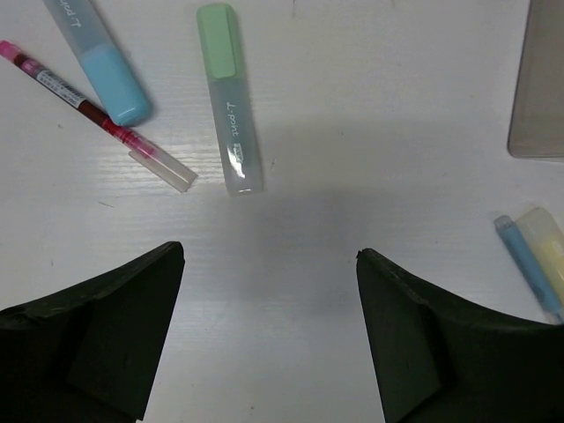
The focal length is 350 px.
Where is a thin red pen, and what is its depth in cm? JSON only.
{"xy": [97, 115], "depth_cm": 21.5}
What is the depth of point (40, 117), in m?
0.221
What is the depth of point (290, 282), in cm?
24.6
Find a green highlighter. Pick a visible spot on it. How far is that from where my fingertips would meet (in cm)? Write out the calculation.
Where the fingertips would meet: pixel (267, 253), depth: about 14.9 cm
Green highlighter: pixel (229, 97), depth: about 22.0 cm
Ahead = object depth - fingertip depth = 22.0 - 14.9 = 7.1 cm
Right of the fingertips: about -2.7 cm
Down from the fingertips: about -9.1 cm
Straight-line distance = sqrt(ahead^2 + right^2 + down^2) = sqrt(7.1^2 + (-2.7)^2 + (-9.1)^2) = 11.9 cm
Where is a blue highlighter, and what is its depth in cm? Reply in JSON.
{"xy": [104, 62], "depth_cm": 20.3}
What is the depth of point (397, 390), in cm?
9.8
